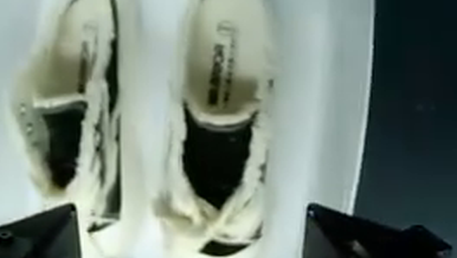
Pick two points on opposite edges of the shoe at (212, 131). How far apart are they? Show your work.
Actual span ≈ 6.6 cm
Edges: (171, 126), (269, 138)
Apparent span = √((269 − 171)² + (138 − 126)²) = 99 px
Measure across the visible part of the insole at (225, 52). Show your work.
Actual span ≈ 6.3 cm
Edges: (187, 52), (265, 52)
Apparent span = 265 − 187 = 78 px
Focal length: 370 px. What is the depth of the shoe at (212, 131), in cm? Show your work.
Distance from the camera = focal length × actual span / apparent span = 370 × 6.6 / 99 = 24.7 cm
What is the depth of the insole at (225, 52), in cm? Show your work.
Distance from the camera = focal length × actual span / apparent span = 370 × 6.3 / 78 = 29.9 cm
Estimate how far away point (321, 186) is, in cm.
28.7
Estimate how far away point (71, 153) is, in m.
0.271
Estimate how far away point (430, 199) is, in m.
0.286
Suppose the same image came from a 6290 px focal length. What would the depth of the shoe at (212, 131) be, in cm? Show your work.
Distance from the camera = focal length × actual span / apparent span = 6290 × 6.6 / 99 = 419.3 cm
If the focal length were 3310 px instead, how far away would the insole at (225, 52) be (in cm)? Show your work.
Distance from the camera = focal length × actual span / apparent span = 3310 × 6.3 / 78 = 267.3 cm
